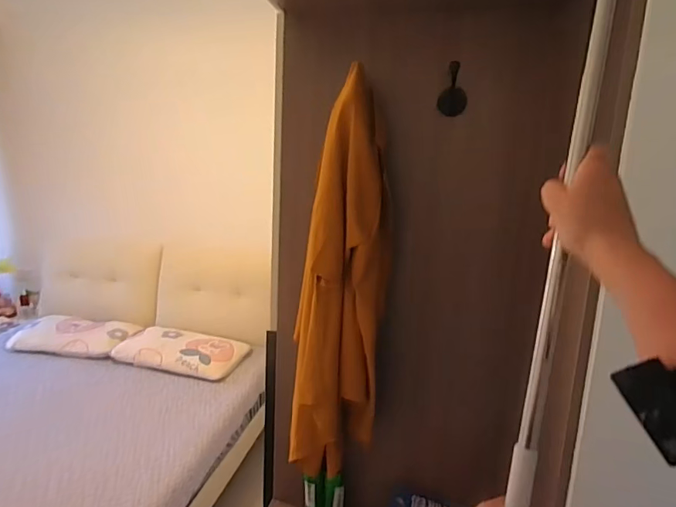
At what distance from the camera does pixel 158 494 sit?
61.91 inches

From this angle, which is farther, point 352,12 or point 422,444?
point 422,444

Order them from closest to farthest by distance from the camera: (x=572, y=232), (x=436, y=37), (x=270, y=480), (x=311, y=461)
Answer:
(x=572, y=232)
(x=436, y=37)
(x=311, y=461)
(x=270, y=480)

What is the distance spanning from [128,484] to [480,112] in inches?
66.00

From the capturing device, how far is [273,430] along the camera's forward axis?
1.200 m

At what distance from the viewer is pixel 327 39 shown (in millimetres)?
964

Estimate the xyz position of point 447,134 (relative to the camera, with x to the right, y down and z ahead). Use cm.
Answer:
(24.3, -26.3, 100.8)

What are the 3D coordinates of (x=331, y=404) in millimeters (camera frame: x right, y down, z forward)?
(-13, 328, 986)

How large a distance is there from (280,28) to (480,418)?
1.022 meters

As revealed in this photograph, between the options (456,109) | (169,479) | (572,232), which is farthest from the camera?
(169,479)

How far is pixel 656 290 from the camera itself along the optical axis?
371 mm

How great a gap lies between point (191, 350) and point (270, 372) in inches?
58.65

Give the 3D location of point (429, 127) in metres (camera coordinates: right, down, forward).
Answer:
(0.203, -0.278, 1.002)

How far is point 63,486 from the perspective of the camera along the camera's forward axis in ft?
5.278

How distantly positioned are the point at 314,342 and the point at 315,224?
25.4cm

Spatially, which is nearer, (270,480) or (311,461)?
(311,461)

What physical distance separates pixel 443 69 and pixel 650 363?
0.737 m

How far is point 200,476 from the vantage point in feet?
6.016

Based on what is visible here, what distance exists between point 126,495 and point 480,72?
1.705 metres

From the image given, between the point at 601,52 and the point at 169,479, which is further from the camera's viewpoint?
the point at 169,479

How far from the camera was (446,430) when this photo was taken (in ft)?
3.662

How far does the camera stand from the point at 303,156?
108.8 cm

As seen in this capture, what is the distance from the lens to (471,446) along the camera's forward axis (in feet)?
3.605
